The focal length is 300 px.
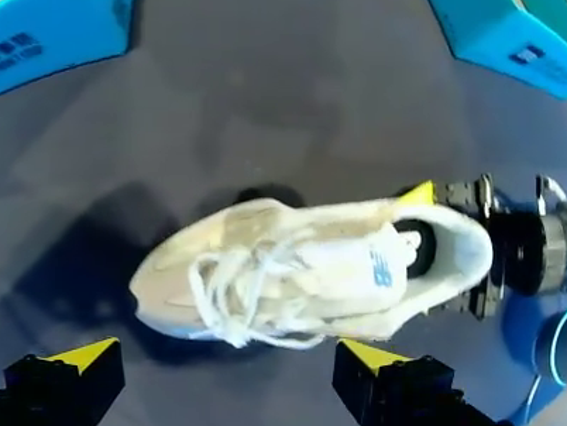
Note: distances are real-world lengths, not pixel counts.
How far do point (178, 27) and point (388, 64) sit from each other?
23.8 centimetres

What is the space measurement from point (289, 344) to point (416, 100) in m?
0.29

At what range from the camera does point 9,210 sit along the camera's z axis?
0.23 meters

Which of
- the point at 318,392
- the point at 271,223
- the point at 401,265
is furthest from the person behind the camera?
the point at 318,392

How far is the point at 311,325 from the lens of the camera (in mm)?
181

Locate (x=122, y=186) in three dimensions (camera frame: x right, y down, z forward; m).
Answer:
(-0.153, -0.027, 0.256)

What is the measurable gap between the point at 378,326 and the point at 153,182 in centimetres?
22.8

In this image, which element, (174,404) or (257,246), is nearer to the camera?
(257,246)

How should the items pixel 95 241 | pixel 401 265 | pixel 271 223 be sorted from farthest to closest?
pixel 95 241 → pixel 271 223 → pixel 401 265

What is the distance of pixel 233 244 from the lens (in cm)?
20.7

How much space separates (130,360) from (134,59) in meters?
0.32

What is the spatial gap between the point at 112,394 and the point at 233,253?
12.5 cm

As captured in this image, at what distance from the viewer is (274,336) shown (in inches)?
7.22

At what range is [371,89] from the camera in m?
0.30

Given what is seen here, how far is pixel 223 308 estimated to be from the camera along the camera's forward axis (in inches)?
7.18

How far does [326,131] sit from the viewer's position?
0.29 metres

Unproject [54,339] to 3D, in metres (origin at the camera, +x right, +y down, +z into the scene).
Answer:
(-0.249, 0.141, 0.237)

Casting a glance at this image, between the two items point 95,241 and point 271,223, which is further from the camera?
point 95,241

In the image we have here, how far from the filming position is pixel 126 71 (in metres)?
0.26

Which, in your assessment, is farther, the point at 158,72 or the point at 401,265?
the point at 158,72

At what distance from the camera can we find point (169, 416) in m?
0.26

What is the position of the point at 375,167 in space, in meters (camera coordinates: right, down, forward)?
(0.095, -0.047, 0.294)

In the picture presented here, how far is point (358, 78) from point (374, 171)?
10.3cm
